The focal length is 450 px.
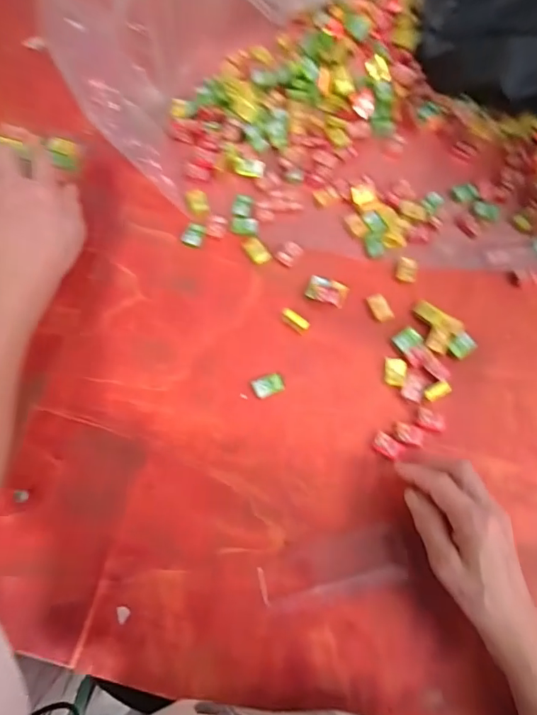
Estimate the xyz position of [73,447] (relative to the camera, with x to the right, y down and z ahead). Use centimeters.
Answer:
(-17.3, 8.0, 40.0)

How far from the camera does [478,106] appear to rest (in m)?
0.529

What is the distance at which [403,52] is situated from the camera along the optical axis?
50.8 cm

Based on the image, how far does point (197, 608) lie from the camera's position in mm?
367

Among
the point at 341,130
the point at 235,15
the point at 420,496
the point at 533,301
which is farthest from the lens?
the point at 235,15

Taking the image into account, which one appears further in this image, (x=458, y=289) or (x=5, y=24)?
(x=5, y=24)

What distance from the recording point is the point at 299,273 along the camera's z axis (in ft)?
1.508

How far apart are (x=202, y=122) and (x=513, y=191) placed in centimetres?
35.6

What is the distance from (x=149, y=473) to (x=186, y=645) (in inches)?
5.48

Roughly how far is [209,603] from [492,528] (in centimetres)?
22.7

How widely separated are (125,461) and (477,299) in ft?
1.240

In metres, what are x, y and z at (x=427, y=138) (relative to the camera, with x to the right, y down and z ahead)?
(0.184, -0.254, 0.522)

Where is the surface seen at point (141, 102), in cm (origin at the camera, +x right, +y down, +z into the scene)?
(-13.6, -27.3, 48.2)

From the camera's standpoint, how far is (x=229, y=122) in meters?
0.503

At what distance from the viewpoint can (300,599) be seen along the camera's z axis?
0.370 meters

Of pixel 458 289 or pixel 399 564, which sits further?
pixel 458 289

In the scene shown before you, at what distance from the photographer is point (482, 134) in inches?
20.72

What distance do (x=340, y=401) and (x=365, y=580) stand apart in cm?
15.3

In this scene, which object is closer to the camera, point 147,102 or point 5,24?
point 147,102

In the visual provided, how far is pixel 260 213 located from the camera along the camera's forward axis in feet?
1.567

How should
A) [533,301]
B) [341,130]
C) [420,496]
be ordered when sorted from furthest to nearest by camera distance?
1. [341,130]
2. [533,301]
3. [420,496]

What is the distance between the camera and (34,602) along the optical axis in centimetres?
35.9

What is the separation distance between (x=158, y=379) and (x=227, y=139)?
0.279m
